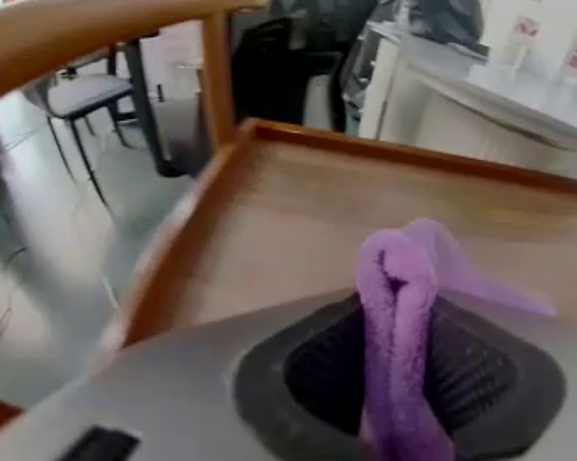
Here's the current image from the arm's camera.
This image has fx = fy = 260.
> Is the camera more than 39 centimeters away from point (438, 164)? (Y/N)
N
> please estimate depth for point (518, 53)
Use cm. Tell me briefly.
I'd say 35 centimeters.
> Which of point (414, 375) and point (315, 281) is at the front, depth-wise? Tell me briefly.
Point (414, 375) is nearer the lens.
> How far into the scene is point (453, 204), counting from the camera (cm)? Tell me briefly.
Looks like 18 centimeters.
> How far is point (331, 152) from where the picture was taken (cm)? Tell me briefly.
Approximately 23 centimeters.
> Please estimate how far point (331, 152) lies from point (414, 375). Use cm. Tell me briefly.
Estimated: 19 centimeters.
